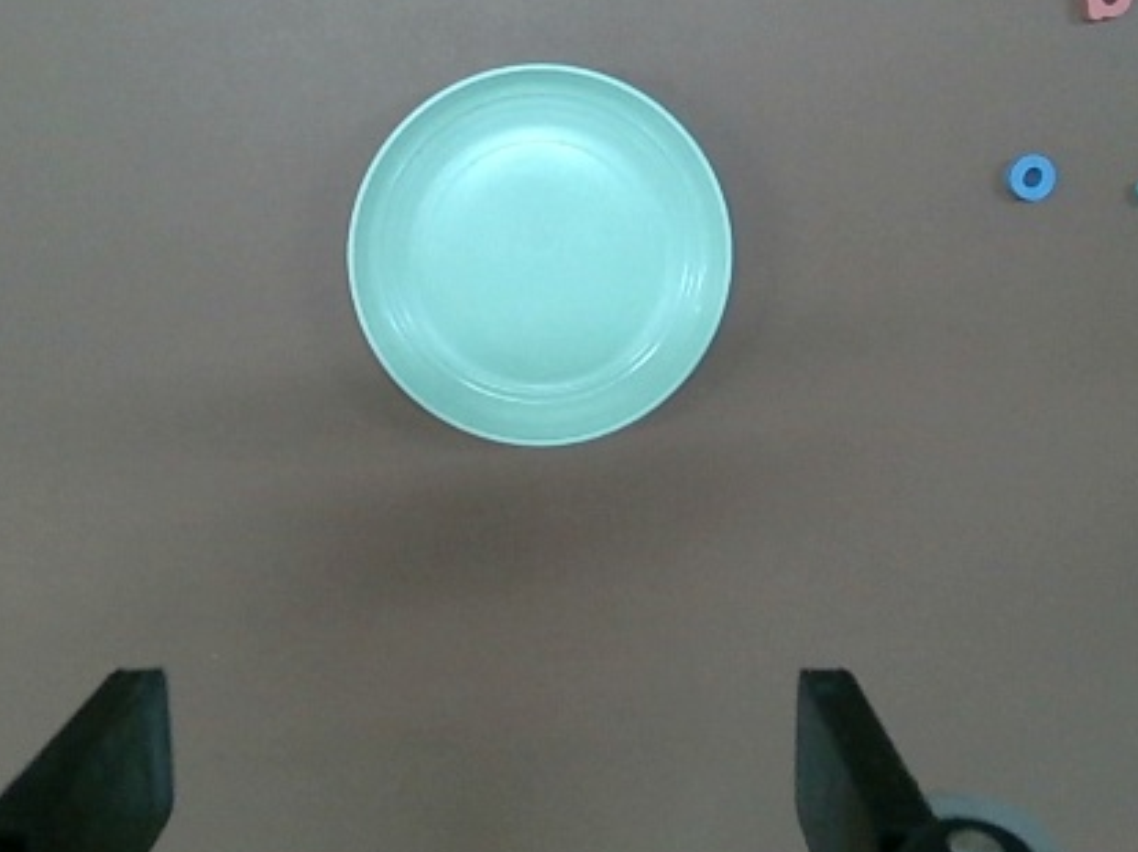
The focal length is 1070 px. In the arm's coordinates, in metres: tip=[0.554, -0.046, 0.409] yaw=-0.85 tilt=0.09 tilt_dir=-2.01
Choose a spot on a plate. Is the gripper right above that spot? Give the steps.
Plate: pixel (540, 237)
Where the gripper would land: (506, 277)
Offset right in the image ≈ 0.019 m
Offset up in the image ≈ 0.020 m
Image right, in the arm's axes = (cos(yaw), sin(yaw)) = (cos(-0.85), sin(-0.85)) = (0.660, -0.751)
Image up, in the arm's axes = (-sin(yaw), cos(yaw)) = (0.751, 0.660)
Move = offset right × image right + offset up × image up = 0.019 × (0.660, -0.751) + 0.020 × (0.751, 0.660) = (0.028, -0.001) m
Target = tip + move = (0.554, -0.046) + (0.028, -0.001) = (0.582, -0.047) m
Length of the move = √(0.028² + (-0.001)²) = 0.028 m
Lined up (within 0.02 m)? 0.028 ≥ 0.02, so no
